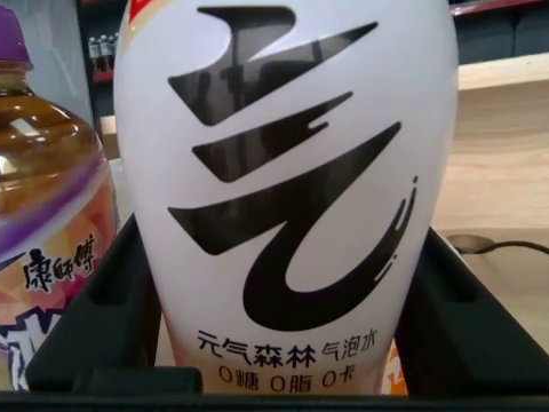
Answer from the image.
At what distance from the camera does point (470, 73) appear? 0.310 m
At what distance from the camera does point (373, 366) appear? 0.090 m
At what distance from the camera does the bottle at (286, 172) appear? 0.060 m
At what distance from the camera does point (491, 23) appear? 1.645 m
At what distance from the camera does point (57, 197) appear? 0.107 m
